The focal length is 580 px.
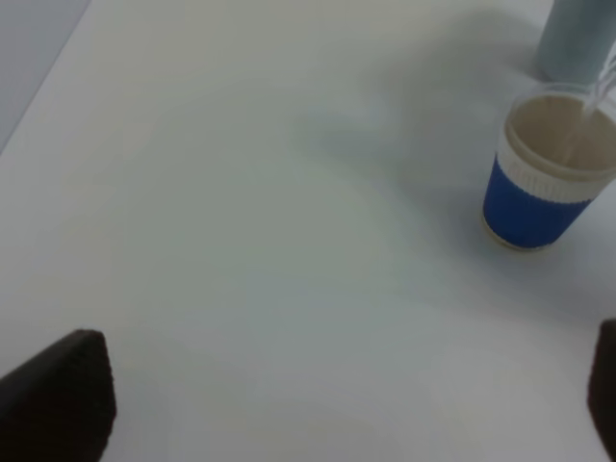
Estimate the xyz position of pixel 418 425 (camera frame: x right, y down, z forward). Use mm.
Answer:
(52, 94, 290)

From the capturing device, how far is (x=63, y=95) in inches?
16.94

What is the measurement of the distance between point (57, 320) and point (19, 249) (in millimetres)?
57

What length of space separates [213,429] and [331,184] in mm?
174

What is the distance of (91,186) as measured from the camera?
0.378 m

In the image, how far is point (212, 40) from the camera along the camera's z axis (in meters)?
0.477

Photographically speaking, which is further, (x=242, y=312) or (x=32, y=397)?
(x=242, y=312)

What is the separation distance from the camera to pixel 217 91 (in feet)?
1.440

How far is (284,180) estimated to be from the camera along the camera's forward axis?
15.25 inches

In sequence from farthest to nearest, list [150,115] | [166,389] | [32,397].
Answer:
[150,115] → [166,389] → [32,397]

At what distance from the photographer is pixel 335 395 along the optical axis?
29.8 cm

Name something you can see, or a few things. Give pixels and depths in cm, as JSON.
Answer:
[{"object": "pale teal tumbler", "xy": [577, 39], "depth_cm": 40.5}]

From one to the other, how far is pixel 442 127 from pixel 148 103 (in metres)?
0.214

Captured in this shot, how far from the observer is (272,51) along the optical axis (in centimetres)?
47.1

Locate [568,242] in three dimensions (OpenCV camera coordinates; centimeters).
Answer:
(15.7, 0.5, 36.4)

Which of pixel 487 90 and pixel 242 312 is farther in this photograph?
pixel 487 90

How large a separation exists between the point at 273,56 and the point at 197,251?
196 mm

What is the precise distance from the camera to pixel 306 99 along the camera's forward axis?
437mm
